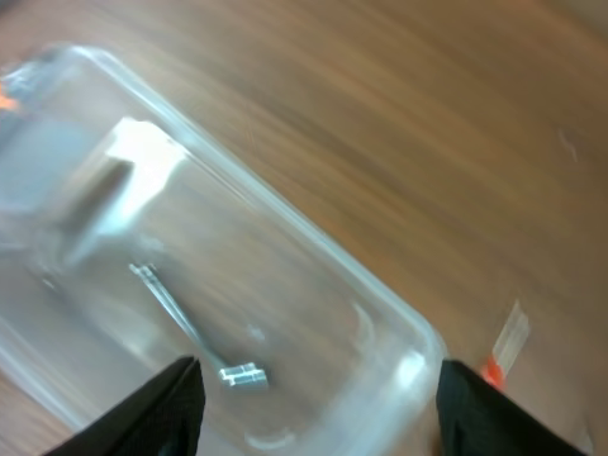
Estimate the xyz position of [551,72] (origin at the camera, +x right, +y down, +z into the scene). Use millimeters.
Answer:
(229, -143, 366)

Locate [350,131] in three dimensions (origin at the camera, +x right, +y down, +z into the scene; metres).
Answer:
(0.042, -0.086, 0.364)

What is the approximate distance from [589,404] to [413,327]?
0.165 m

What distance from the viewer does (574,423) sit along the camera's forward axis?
1.108 feet

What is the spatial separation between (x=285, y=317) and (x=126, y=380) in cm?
14.2

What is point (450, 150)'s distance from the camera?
1.185 ft

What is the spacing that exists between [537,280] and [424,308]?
4.06 inches

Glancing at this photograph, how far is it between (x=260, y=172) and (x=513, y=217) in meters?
0.227

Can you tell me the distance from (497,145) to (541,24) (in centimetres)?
12.5

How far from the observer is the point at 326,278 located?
1.157ft

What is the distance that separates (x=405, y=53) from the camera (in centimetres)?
37.0

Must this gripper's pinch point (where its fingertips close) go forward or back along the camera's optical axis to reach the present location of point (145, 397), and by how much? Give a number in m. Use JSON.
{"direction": "back", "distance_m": 0.022}

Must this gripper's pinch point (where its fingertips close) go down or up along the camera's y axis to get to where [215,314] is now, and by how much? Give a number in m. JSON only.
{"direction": "down", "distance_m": 0.039}

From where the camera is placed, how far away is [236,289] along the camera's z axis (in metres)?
0.353

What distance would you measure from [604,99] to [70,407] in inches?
21.30

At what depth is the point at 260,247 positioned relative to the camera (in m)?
0.356

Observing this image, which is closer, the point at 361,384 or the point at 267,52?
the point at 361,384

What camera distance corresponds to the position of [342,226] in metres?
0.357

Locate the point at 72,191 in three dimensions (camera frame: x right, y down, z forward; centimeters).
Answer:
(-20.0, -3.1, 36.3)

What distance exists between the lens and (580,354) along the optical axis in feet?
1.125

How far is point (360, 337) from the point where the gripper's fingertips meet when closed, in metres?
0.263

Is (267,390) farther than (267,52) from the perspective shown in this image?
No

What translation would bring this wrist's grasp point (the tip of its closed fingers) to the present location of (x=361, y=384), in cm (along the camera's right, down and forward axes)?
(4.5, 9.7, 24.9)

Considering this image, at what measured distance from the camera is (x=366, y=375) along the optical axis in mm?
345
